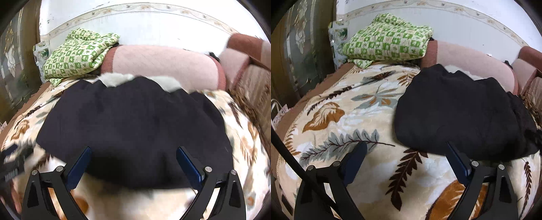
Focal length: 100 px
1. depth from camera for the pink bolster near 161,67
About 48.0 cm.
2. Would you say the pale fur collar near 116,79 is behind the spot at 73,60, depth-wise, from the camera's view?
Nope.
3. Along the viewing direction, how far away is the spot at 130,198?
Roughly 14.9 cm from the viewpoint.
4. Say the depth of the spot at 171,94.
24.1 cm from the camera.
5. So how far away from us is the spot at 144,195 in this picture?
About 15.5 cm.
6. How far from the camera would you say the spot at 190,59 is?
Estimated at 45.8 cm.
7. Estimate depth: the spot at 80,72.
I'd estimate 49.9 cm.
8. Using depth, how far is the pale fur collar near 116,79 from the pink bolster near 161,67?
Just about 25.5 cm.
